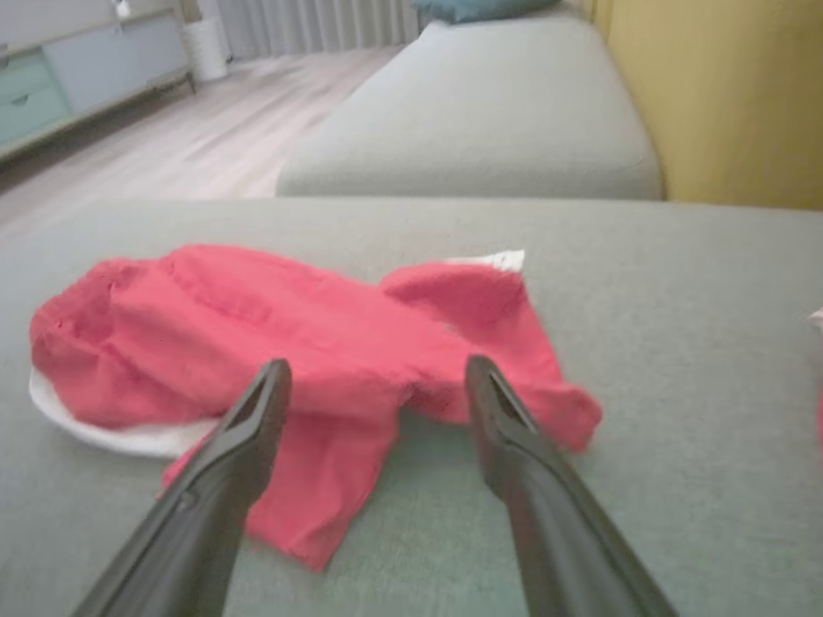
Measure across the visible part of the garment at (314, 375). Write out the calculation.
Real span: about 13.8 cm
Endpoints: (301, 560), (322, 270)
Span in the image = sqrt((322 - 301)^2 + (560 - 270)^2) = 291 px
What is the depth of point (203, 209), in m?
0.491
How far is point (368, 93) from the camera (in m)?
0.841
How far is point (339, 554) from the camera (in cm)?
18.9
